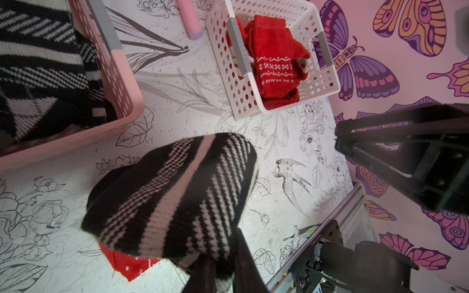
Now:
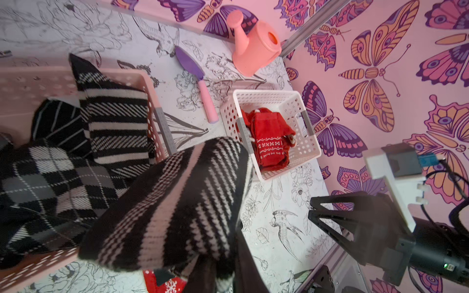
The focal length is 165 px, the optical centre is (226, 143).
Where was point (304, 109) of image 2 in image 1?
[322, 30]
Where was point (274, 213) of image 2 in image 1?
[278, 162]
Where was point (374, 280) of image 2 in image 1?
[384, 234]
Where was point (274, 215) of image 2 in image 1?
[278, 164]
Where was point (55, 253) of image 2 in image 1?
out of view
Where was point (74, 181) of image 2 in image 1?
out of view
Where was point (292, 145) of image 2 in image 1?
[304, 76]
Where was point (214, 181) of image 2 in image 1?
moved
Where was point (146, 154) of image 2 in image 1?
[77, 57]
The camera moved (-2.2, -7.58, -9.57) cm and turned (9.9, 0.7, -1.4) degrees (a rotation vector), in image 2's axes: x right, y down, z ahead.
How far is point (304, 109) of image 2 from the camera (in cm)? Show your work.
Same point in image 1: (322, 30)
Lens distortion: small, but non-square pixels can throw off triangulation
Depth by eye ≈ 53.7 cm
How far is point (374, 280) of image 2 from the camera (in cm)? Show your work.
Same point in image 1: (384, 234)
Lens distortion: small, but non-square pixels can throw off triangulation
Depth by eye ≈ 59.4 cm
